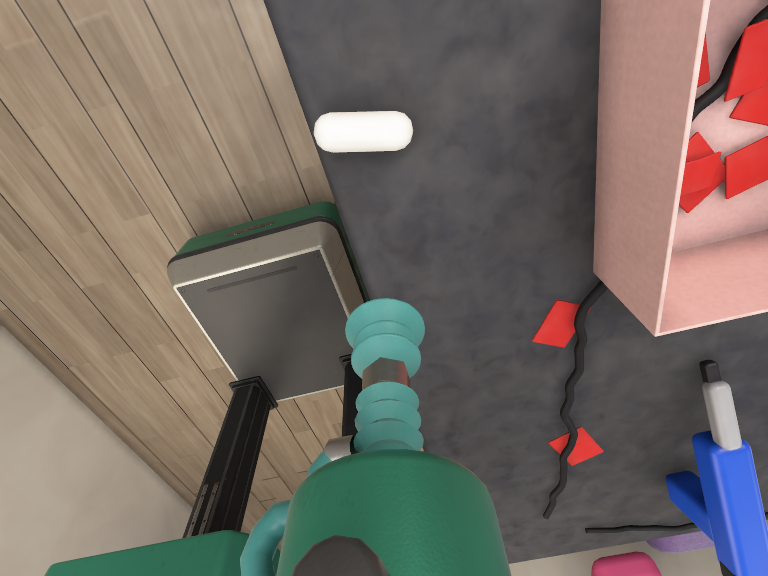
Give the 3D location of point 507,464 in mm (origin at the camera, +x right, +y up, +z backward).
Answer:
(214, -306, -686)

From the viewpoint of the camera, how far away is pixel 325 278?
3.315ft

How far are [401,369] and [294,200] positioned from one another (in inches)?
43.99

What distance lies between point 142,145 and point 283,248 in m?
0.49

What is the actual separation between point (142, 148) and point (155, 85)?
17.0 cm

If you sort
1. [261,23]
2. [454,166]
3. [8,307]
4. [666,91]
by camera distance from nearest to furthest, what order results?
[666,91] < [454,166] < [261,23] < [8,307]

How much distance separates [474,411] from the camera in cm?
60.5

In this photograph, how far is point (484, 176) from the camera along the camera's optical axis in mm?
404

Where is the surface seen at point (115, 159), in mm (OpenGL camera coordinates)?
(-725, 347, -1067)

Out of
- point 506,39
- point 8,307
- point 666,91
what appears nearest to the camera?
point 666,91

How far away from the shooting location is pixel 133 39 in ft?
3.03

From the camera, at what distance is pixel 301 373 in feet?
3.90

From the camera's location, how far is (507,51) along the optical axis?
34.5cm

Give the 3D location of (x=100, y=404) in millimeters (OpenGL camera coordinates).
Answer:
(-1129, -464, -1575)

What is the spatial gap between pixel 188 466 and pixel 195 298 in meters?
1.20

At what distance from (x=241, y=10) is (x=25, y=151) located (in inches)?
27.34

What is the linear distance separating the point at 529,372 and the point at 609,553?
2327 millimetres

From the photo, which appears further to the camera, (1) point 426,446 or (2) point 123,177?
(2) point 123,177

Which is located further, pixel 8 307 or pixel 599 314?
pixel 8 307

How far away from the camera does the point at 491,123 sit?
0.38 m

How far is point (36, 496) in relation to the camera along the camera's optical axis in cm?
131.7

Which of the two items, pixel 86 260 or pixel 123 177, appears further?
pixel 86 260

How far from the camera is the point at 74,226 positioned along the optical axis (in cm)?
116.5
